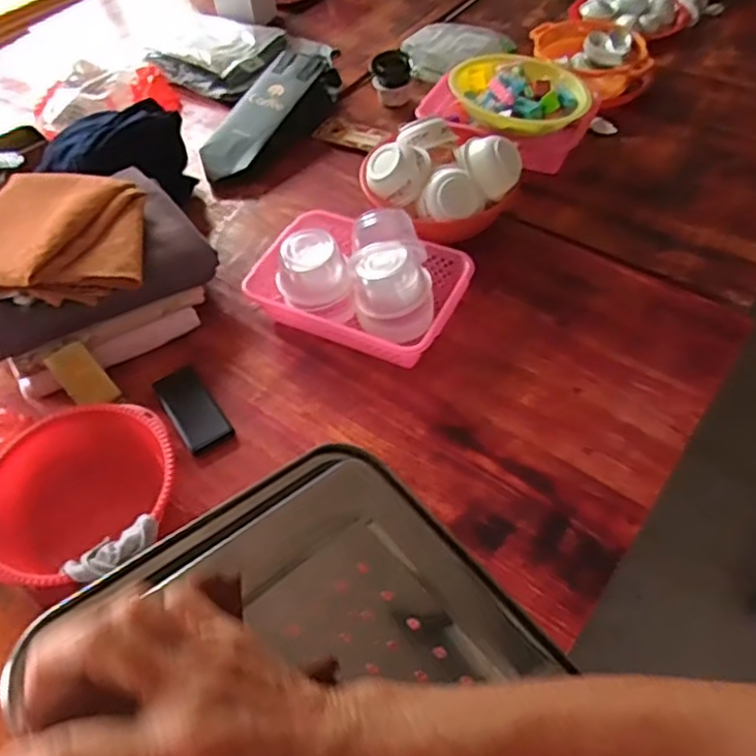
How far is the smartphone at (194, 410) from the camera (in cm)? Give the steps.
Edges: (171, 373), (215, 445)
True size across the line of sight ≈ 12.0 cm
Size in the image = sqrt((215 - 171)^2 + (445 - 373)^2) = 84 px
Focal length ≈ 690 px
Distance = focal length * true size / size in the image = 690 * 12.0 / 84 = 98.6 cm
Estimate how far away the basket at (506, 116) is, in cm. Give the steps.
Edges: (447, 83), (593, 101)
True size across the line of sight ≈ 26.3 cm
Size in the image = sqrt((593 - 447)^2 + (101 - 83)^2) = 147 px
Distance = focal length * true size / size in the image = 690 * 26.3 / 147 = 123.4 cm
